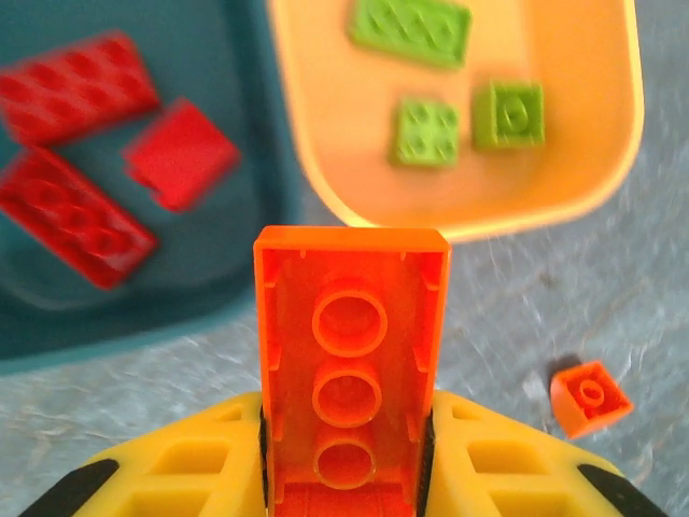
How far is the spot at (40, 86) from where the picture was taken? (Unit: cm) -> The camera is 19 centimetres from the spot at (40, 86).
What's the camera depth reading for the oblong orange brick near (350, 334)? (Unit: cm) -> Estimated at 8 centimetres.
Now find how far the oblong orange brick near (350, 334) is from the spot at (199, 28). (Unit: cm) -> Just about 21 centimetres.
